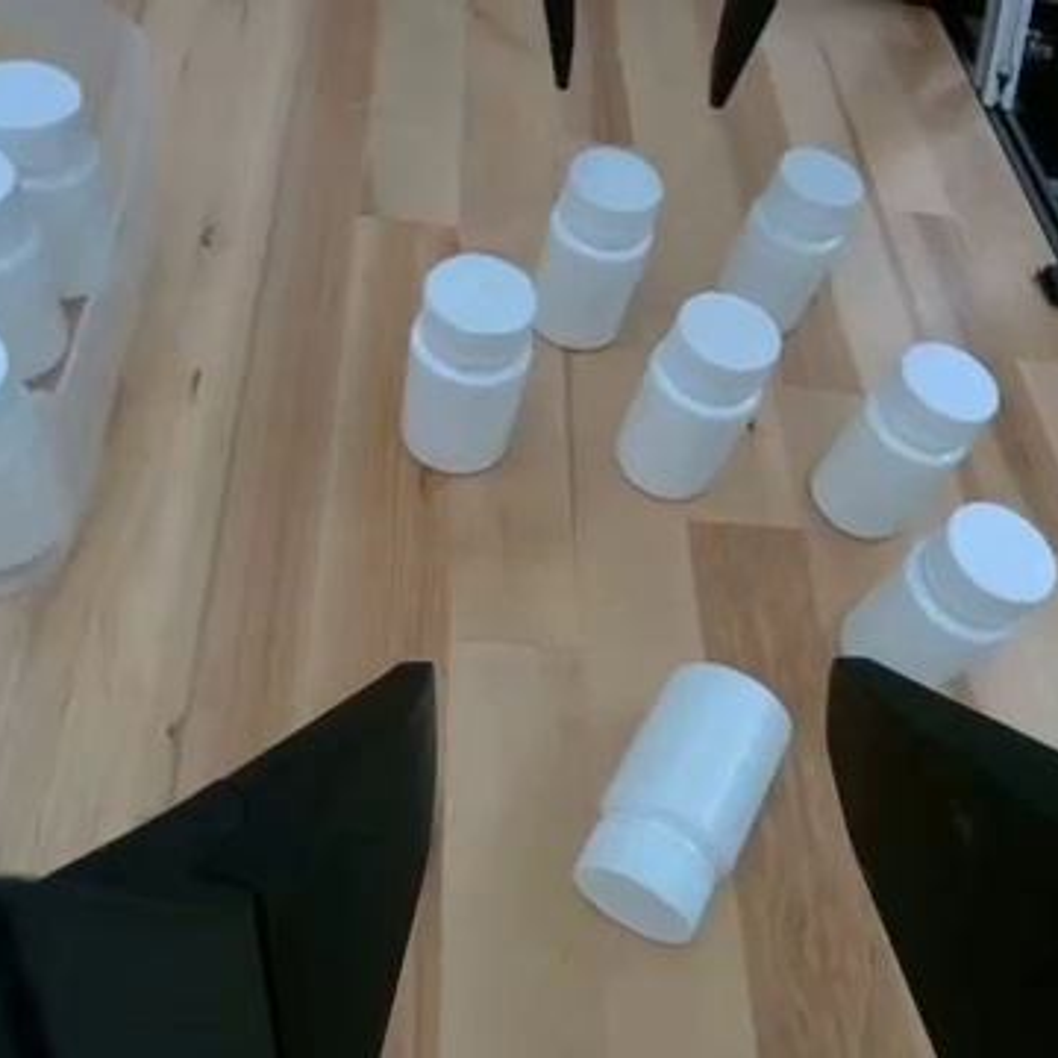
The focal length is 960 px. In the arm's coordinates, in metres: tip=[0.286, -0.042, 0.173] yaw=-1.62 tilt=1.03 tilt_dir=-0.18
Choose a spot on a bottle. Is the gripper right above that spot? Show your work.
Bottle: pixel (715, 354)
Going straight down, the gripper lands at: (448, 1024)
Offset right in the image ≈ 0.062 m
Offset up in the image ≈ 0.181 m
Image right, in the arm's axes = (cos(yaw), sin(yaw)) = (cos(-1.62), sin(-1.62)) = (-0.049, -0.999)
Image up, in the arm's axes = (-sin(yaw), cos(yaw)) = (0.999, -0.049)
Move = offset right · image right + offset up · image up = 0.062 · (-0.049, -0.999) + 0.181 · (0.999, -0.049) = (0.178, -0.071) m
Goal = tip + move = (0.286, -0.042) + (0.178, -0.071) = (0.464, -0.113) m
Distance to move = √(0.178² + (-0.071)²) = 0.192 m
Lined up (within 0.02 m)? 0.192 ≥ 0.02, so no
